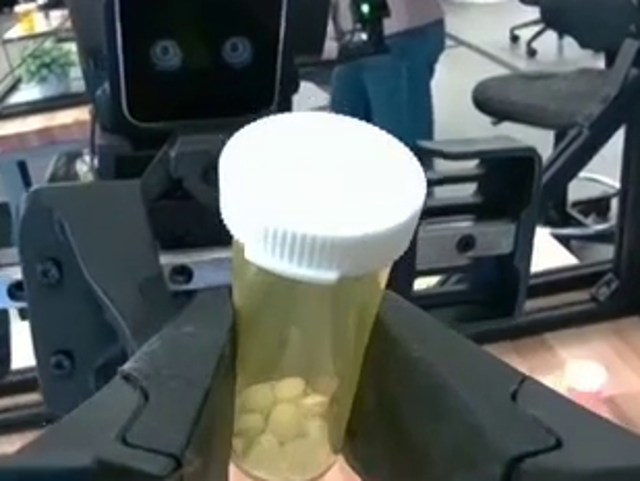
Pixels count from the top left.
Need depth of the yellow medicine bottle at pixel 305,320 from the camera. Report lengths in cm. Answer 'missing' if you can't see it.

9.2 cm

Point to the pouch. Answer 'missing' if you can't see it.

missing

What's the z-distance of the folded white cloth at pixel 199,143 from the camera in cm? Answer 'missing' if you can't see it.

missing

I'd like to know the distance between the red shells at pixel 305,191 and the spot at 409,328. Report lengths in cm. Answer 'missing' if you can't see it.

missing

